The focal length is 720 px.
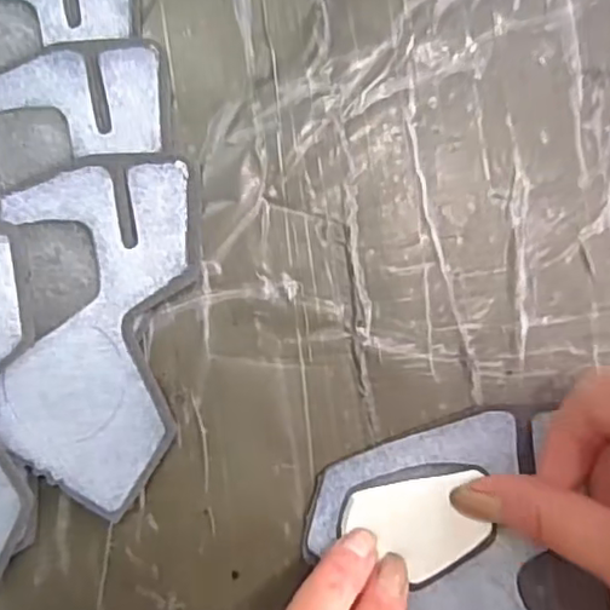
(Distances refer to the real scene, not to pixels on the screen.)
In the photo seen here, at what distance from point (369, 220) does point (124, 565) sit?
0.530 feet

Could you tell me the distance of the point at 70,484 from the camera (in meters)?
0.263

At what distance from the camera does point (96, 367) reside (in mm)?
266

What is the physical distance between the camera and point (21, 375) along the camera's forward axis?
262mm

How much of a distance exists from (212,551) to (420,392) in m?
0.099

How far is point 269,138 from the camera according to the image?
0.277m

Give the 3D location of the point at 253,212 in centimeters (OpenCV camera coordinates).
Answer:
(-2.1, -3.5, 27.6)

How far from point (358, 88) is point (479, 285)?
8.7 centimetres

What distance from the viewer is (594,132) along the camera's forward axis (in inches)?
11.38

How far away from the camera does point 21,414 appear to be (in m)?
0.262

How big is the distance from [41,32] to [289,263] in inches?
5.13

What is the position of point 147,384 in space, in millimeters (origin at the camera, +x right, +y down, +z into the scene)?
(-61, 30, 270)

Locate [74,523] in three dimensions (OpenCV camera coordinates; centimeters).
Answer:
(-8.9, 8.4, 26.6)

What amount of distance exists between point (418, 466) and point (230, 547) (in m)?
0.077

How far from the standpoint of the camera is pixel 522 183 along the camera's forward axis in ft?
0.943

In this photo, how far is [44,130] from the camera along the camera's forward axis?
26.5cm

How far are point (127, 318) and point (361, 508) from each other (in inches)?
4.45

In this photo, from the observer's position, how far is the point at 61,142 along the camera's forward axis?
0.872 feet
